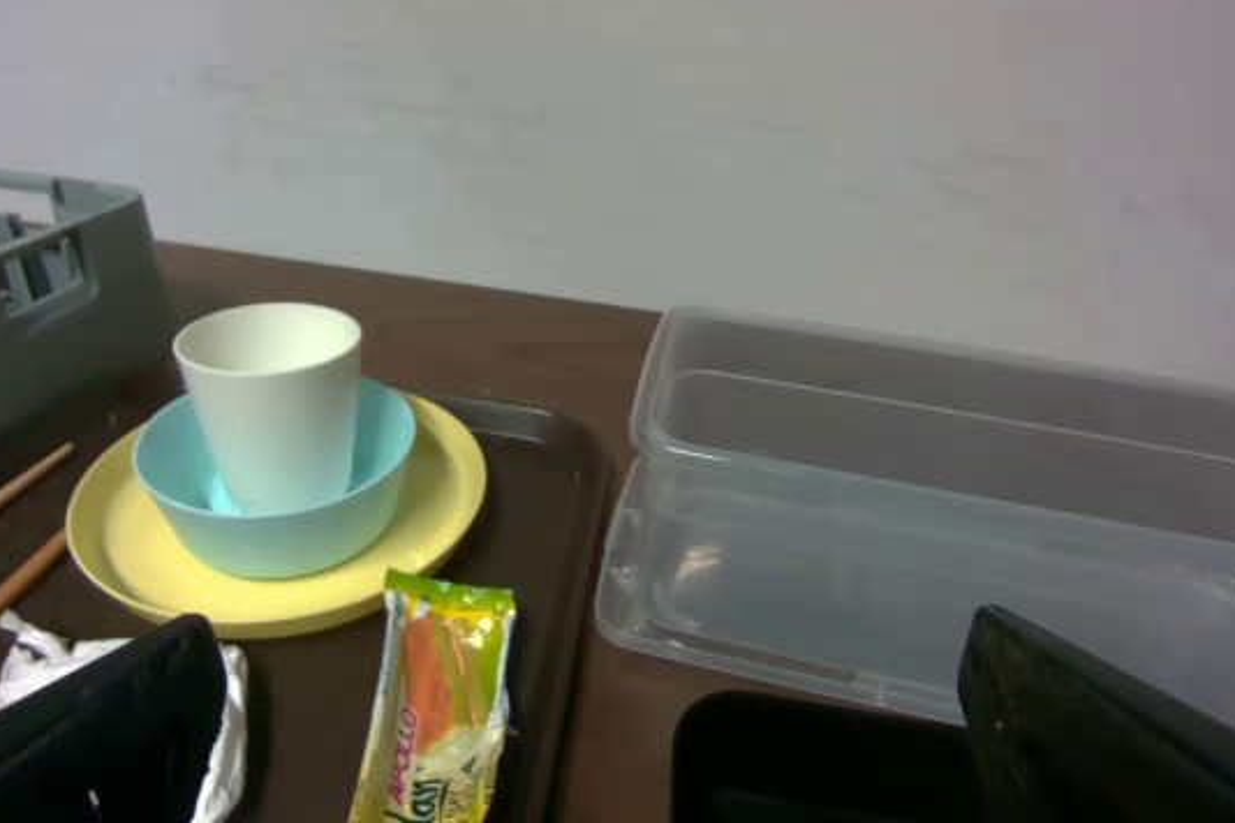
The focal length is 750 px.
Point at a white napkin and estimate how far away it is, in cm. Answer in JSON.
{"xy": [40, 662], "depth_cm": 26.0}
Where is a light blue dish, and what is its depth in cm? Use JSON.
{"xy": [292, 544], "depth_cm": 30.1}
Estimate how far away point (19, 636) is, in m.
0.271
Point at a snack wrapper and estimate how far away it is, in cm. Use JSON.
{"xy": [435, 738], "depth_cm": 24.9}
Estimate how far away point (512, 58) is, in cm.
53.9
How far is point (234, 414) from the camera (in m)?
0.299
